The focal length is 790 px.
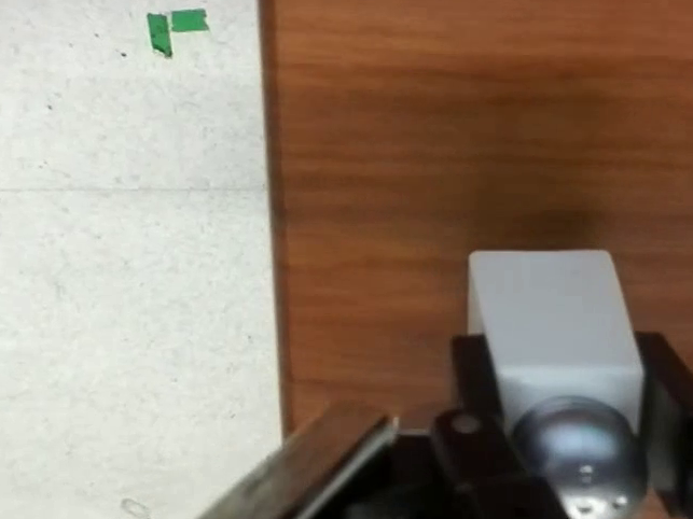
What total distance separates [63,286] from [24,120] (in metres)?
0.235

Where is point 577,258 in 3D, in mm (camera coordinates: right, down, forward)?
(52, 0, 173)

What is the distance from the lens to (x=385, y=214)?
215mm

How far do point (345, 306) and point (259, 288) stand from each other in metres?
0.889

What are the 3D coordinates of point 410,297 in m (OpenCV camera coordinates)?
(0.018, 0.011, 0.222)

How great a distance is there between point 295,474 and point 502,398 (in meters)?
0.041

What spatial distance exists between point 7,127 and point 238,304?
1.214 feet

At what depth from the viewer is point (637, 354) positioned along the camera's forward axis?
0.144 metres

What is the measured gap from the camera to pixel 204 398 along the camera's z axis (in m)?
1.197

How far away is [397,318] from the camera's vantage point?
225mm

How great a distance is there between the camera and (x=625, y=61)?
189 millimetres

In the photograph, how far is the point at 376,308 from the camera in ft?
0.739

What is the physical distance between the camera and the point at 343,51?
20.2cm

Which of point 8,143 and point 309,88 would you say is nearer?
point 309,88

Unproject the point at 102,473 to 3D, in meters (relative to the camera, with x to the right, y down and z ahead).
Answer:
(-0.386, 0.343, 1.290)

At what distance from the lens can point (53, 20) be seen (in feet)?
3.347

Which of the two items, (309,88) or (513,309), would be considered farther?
(309,88)

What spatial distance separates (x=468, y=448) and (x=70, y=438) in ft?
4.150

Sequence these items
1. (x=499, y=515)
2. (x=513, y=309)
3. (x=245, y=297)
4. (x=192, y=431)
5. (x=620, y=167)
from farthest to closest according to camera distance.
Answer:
1. (x=192, y=431)
2. (x=245, y=297)
3. (x=620, y=167)
4. (x=513, y=309)
5. (x=499, y=515)

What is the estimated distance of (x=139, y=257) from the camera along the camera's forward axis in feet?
3.687

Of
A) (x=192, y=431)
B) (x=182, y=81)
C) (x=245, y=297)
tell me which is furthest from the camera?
(x=192, y=431)

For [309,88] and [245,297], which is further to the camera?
[245,297]
